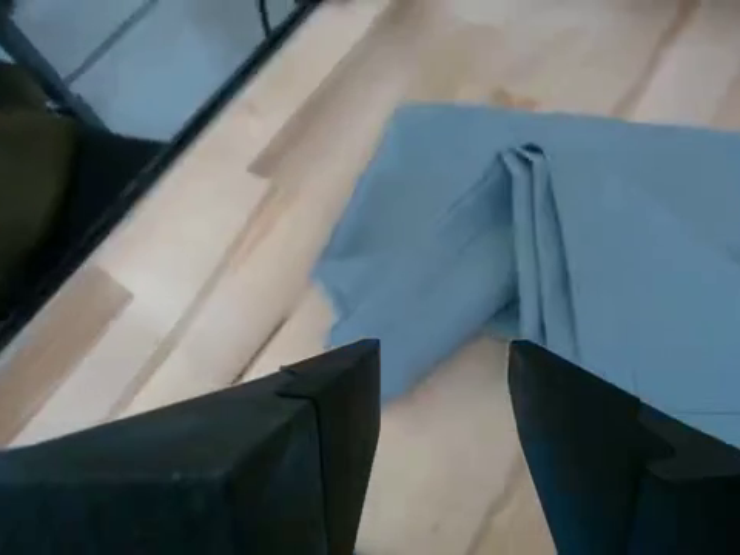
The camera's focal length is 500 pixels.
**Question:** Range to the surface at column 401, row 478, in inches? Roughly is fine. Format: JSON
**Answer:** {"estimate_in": 7}

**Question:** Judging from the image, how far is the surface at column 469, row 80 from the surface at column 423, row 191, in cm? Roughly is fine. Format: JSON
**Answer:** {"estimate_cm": 8}

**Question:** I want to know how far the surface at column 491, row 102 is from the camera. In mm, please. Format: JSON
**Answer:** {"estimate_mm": 263}

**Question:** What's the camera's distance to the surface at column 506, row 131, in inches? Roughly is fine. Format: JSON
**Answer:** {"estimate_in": 9}

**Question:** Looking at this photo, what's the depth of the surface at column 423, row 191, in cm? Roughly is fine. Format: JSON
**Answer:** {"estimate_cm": 24}

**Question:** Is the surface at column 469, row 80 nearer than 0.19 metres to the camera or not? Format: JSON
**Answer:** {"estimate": false}

